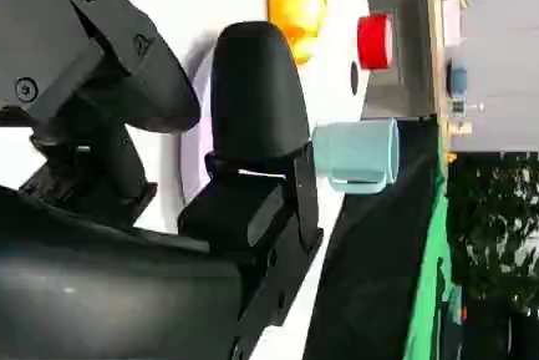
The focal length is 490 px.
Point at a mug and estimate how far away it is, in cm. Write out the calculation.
Pixel: (356, 153)
Edges: (355, 122), (359, 193)
Size in the image = √((359 - 355)² + (193 - 122)²) = 71 px
Actual size ≈ 8.8 cm
Depth = focal length · actual size / size in the image = 490 · 8.8 / 71 = 60.7 cm
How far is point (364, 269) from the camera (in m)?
0.994
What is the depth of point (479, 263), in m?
3.838
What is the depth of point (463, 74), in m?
2.025
